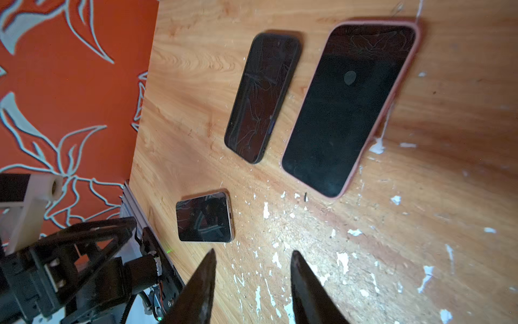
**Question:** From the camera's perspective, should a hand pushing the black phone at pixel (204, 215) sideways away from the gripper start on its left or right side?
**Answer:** right

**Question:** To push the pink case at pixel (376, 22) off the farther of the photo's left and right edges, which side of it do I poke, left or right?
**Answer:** right

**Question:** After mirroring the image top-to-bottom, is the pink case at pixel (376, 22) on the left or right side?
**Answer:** right

